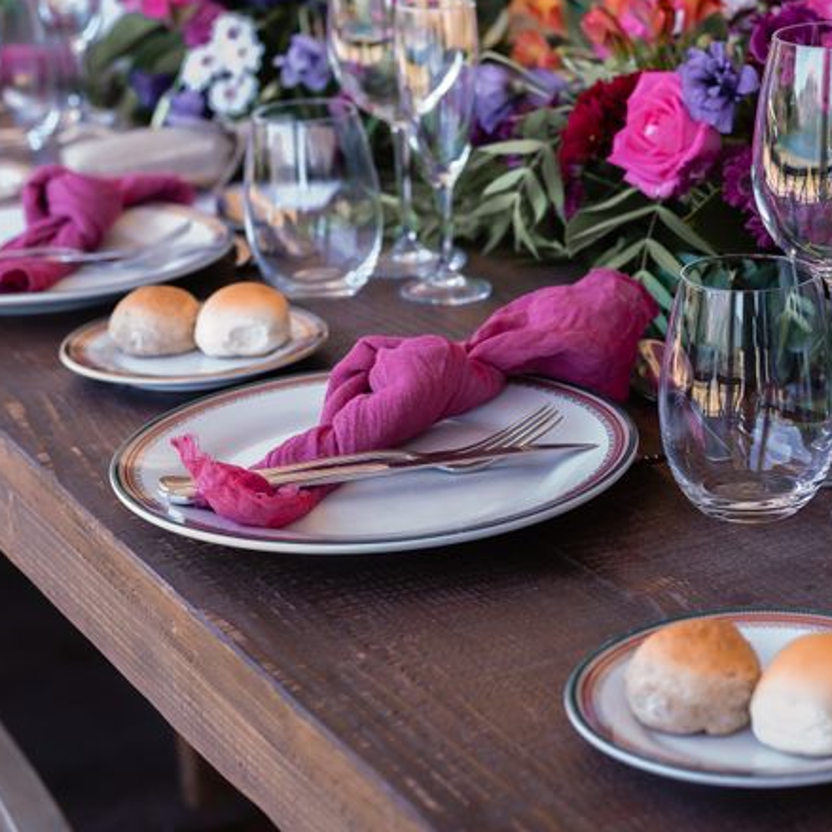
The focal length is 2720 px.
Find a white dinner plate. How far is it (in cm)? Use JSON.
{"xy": [391, 495], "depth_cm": 136.9}
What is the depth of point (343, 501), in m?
1.361
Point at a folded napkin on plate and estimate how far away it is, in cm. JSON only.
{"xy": [442, 383], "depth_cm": 142.1}
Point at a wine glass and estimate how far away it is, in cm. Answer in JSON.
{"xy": [806, 152], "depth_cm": 135.2}
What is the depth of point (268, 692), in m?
1.207
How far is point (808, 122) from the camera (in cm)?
134.4
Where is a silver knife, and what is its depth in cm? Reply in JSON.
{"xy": [400, 467], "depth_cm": 137.2}
